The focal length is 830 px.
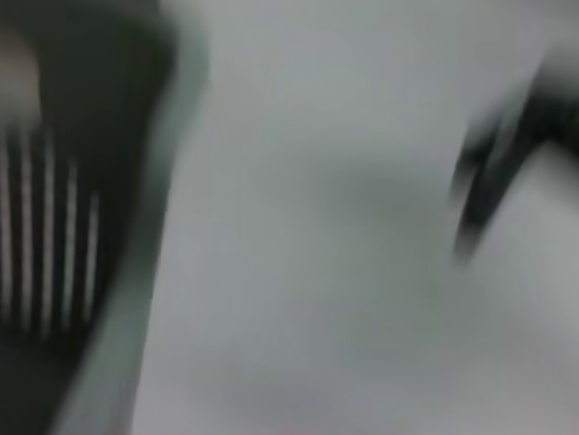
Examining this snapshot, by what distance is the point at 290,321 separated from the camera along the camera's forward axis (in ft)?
1.450

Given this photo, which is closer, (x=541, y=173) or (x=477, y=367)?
(x=477, y=367)

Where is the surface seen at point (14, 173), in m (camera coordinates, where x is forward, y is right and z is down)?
(0.340, -0.113, -0.018)

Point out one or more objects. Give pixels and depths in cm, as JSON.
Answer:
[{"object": "bin wall", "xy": [11, 261], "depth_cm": 37.5}]

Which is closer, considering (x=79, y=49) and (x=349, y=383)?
(x=79, y=49)

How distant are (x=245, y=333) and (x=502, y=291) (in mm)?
159

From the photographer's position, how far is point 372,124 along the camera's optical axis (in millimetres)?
570

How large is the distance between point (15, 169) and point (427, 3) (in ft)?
1.465

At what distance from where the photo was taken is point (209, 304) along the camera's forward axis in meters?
0.438

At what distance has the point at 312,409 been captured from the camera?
40.7 cm

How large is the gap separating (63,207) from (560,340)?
28.8cm

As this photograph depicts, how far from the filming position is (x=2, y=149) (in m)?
0.335

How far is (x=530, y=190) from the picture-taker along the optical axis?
55.7 centimetres

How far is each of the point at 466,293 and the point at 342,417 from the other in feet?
0.392

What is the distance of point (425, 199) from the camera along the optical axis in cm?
52.9

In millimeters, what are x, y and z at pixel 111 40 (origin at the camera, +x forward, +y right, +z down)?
(279, -60, -59)

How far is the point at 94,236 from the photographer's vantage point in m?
0.345

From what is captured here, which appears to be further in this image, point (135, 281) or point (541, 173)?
point (541, 173)
